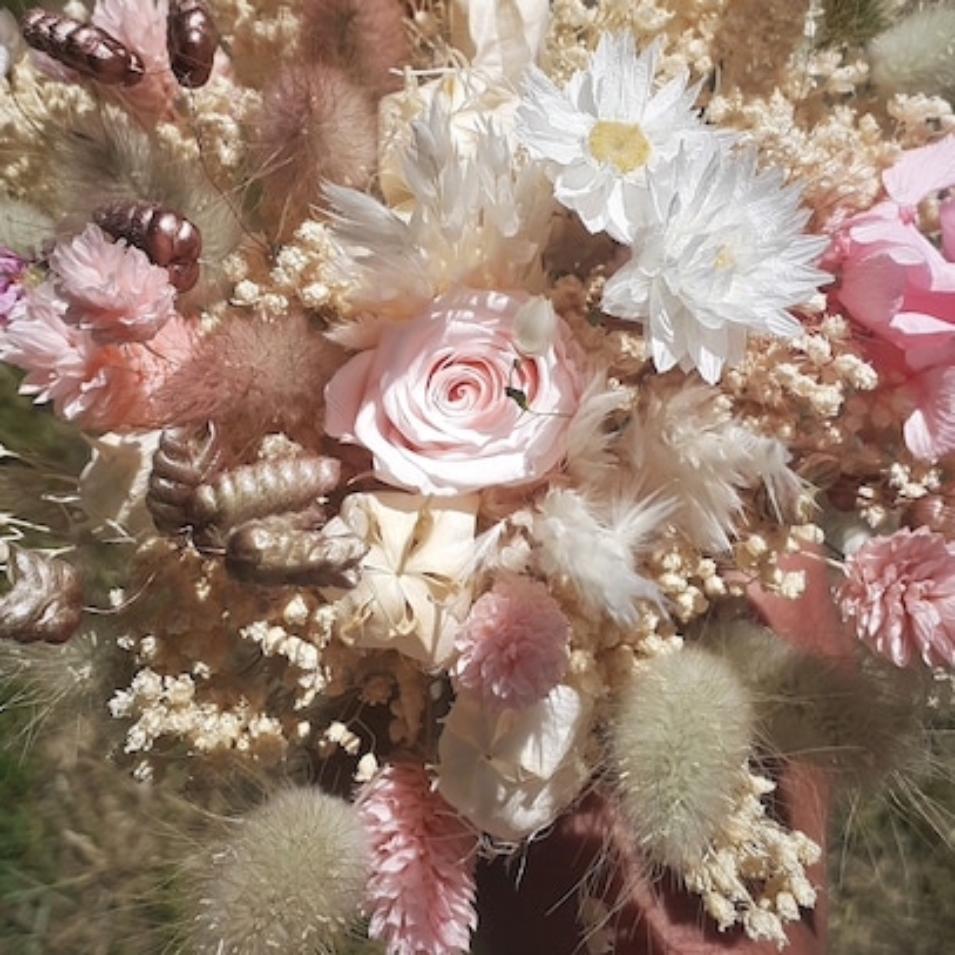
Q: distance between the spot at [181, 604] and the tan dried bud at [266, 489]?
46mm

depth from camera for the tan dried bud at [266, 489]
350mm

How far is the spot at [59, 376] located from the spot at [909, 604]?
154mm

